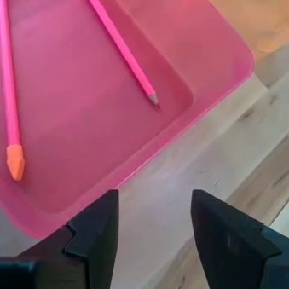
How far are the pincers' tips from the pink bin at 74,112?
Answer:
About 13.5 cm straight-line.
